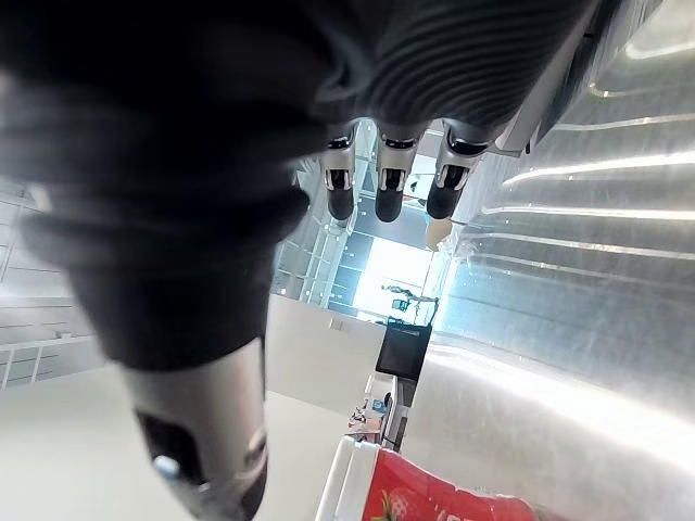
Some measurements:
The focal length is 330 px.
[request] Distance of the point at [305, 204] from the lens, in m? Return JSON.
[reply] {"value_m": 0.064}
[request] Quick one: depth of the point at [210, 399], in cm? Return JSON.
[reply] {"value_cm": 6.8}
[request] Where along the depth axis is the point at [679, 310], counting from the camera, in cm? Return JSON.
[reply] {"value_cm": 13.3}
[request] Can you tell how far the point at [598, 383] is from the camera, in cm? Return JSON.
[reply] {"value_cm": 16.5}
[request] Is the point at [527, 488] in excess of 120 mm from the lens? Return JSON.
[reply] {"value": true}
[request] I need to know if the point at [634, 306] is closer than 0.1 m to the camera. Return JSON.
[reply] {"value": false}
